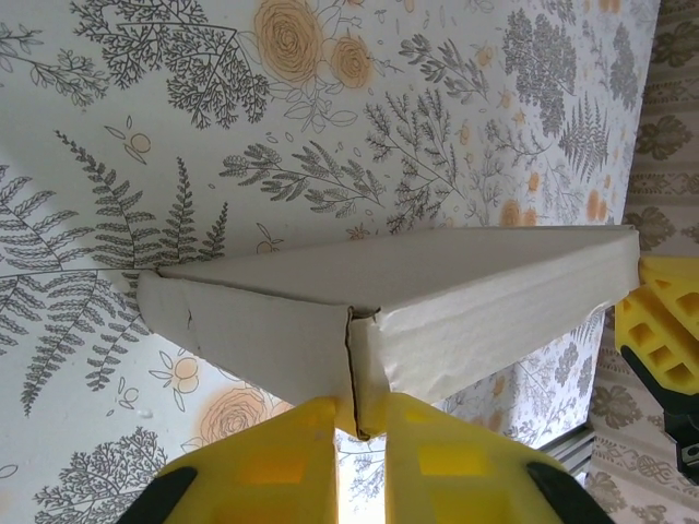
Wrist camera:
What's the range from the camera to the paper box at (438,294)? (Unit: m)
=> The paper box at (438,294) sits 0.104 m from the camera.
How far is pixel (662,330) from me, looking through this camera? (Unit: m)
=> The camera's distance to pixel (662,330) comes out to 0.206 m.
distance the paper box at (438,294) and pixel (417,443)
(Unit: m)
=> distance from the paper box at (438,294) to pixel (417,443) is roughly 0.042 m
